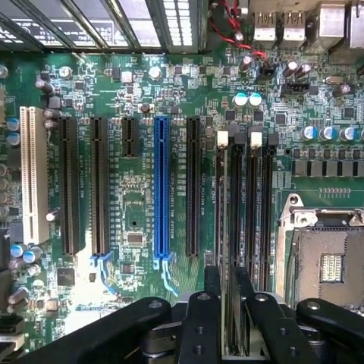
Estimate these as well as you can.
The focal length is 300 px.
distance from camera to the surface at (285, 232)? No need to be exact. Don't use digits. One hundred ninety-seven millimetres.
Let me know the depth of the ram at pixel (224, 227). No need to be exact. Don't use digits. One hundred ninety-three millimetres.
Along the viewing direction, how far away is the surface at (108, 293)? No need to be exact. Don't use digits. Two hundred eight millimetres.
